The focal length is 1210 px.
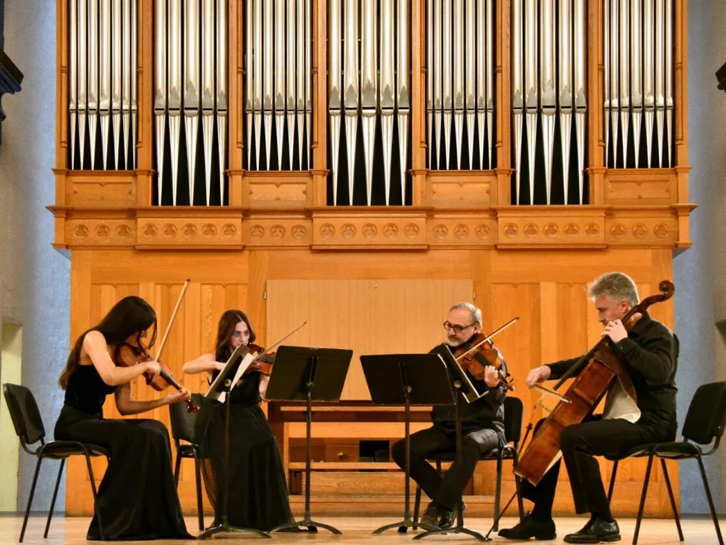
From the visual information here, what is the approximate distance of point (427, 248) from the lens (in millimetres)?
9353

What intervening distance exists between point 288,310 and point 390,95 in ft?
6.19

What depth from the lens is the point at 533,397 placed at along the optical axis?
9218 millimetres

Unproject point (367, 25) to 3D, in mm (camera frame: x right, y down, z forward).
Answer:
(33, -1957, 9572)

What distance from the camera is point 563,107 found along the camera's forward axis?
951cm

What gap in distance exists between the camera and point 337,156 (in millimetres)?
9498

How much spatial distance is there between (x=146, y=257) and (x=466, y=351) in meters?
3.70

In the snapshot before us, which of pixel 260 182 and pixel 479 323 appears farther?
pixel 260 182

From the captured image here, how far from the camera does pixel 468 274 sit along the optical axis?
936 centimetres

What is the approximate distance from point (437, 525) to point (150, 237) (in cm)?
395

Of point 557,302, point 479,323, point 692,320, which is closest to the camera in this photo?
point 479,323

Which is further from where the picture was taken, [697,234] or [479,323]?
[697,234]

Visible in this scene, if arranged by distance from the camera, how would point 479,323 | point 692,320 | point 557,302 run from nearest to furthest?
point 479,323 → point 557,302 → point 692,320

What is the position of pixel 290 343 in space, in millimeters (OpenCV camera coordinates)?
(-555, 544, 9195)

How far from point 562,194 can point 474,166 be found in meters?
0.72

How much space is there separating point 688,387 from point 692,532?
4349mm

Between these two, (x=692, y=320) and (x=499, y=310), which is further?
(x=692, y=320)

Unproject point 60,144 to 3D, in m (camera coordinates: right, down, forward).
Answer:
(-2.38, -1.01, 9.46)

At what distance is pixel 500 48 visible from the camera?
376 inches

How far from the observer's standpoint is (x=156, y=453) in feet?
19.6

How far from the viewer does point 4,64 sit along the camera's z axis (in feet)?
31.1

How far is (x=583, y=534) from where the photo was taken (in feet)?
18.9

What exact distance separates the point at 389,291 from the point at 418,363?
316 cm
